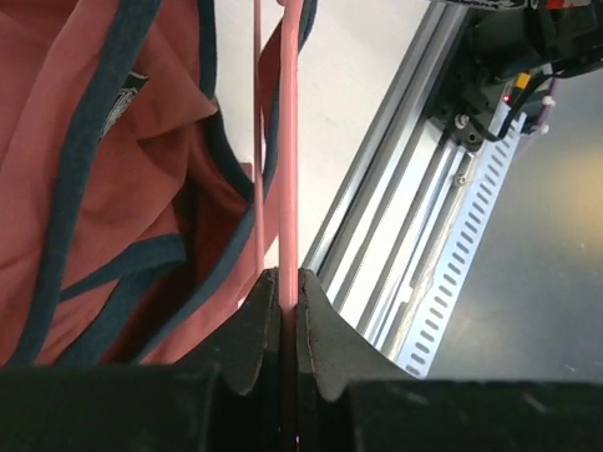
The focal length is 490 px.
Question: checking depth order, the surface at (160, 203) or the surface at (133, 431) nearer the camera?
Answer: The surface at (133, 431)

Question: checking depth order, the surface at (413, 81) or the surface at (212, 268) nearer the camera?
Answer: The surface at (212, 268)

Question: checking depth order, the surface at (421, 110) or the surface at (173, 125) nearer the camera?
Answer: The surface at (173, 125)

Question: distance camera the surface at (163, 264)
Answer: 25.5 centimetres

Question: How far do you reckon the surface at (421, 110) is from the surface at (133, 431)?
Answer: 43.8 centimetres

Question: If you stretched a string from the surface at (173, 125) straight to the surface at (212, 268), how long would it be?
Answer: 7.9 centimetres

